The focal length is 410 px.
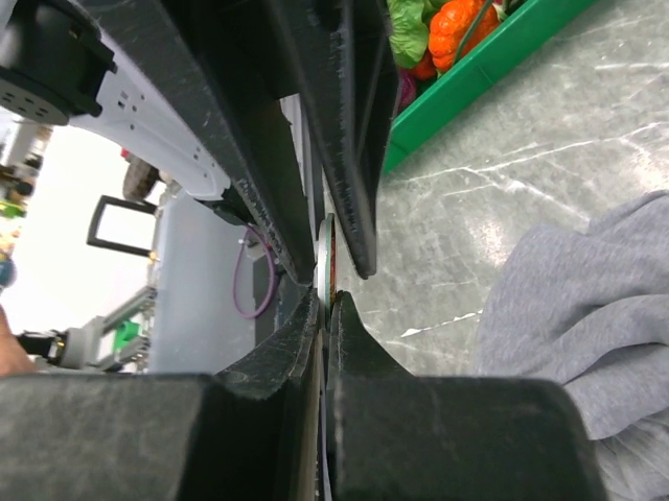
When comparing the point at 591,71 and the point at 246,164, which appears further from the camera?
the point at 591,71

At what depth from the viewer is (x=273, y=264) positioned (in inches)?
25.02

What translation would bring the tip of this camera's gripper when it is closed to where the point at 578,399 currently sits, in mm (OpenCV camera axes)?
(148, 73, 97)

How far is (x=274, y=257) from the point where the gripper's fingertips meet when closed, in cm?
50.4

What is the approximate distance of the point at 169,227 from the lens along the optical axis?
1.016 m

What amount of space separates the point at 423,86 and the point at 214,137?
46.0cm

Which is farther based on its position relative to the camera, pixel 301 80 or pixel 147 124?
pixel 147 124

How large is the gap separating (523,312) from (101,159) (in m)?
2.578

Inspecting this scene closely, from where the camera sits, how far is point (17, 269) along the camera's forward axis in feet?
6.721

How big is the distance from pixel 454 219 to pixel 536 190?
88mm

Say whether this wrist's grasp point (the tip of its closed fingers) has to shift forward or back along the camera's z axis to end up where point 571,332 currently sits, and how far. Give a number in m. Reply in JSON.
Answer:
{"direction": "forward", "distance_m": 0.120}

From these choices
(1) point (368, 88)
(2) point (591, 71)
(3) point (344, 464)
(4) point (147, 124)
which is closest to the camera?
(3) point (344, 464)

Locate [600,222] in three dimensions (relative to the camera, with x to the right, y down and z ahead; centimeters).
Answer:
(21.2, -2.1, 33.5)

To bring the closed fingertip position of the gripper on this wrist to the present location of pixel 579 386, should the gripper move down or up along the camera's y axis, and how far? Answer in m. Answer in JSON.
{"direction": "down", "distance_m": 0.066}

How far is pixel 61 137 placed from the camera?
2.407m

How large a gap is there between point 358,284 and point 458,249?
14.0cm

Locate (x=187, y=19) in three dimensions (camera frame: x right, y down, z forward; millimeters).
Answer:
(-39, -57, 102)

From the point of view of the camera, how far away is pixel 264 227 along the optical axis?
0.430 feet

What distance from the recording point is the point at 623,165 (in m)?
0.342

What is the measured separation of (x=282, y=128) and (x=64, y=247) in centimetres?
236.4

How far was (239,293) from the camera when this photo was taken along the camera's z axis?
692mm

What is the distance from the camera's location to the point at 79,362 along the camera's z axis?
1024mm

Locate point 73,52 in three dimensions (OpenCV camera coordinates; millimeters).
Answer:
(-233, -170, 353)

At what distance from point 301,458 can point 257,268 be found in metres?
0.626

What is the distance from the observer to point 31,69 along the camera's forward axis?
0.328m

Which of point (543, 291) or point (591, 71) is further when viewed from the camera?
point (591, 71)

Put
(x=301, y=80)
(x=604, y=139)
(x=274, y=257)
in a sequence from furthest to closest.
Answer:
(x=274, y=257) → (x=604, y=139) → (x=301, y=80)
